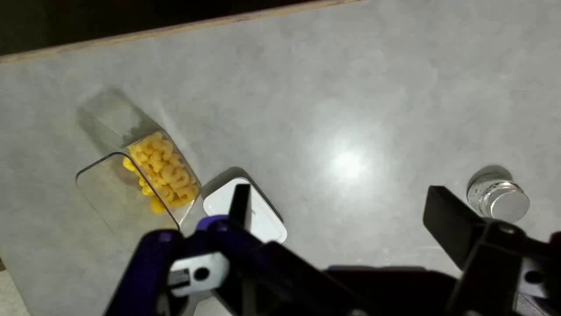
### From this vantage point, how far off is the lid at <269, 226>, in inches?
24.2

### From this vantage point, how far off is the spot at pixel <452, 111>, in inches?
22.4

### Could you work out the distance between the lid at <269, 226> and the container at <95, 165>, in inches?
14.2

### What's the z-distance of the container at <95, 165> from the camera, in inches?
24.7

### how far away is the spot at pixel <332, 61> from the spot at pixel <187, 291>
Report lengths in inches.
19.6

